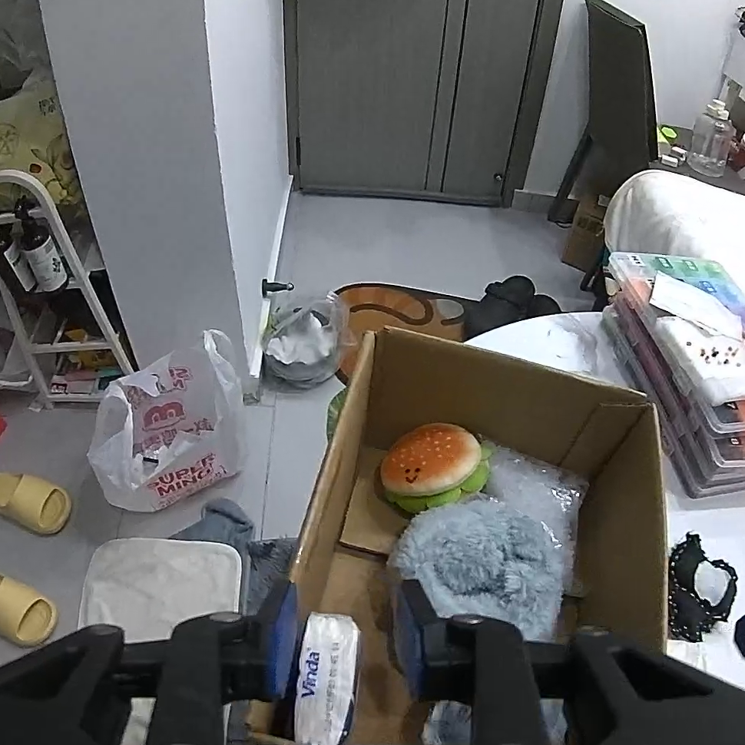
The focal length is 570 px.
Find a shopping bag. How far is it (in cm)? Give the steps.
Pixel: (170, 434)
Edges: (91, 467), (242, 392)
Apparent span = sqrt((242 - 91)^2 + (467 - 392)^2) = 169 px
Real span: about 29.4 cm
Depth = focal length * real span / apparent span = 570 * 29.4 / 169 = 99.2 cm
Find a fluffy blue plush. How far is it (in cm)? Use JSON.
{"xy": [477, 557], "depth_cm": 24.9}
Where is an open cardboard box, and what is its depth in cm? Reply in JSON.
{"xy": [632, 475], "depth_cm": 27.3}
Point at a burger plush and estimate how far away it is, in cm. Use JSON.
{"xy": [432, 467], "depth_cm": 29.8}
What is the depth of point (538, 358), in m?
0.423
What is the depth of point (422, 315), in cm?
147.3
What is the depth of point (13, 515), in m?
1.058
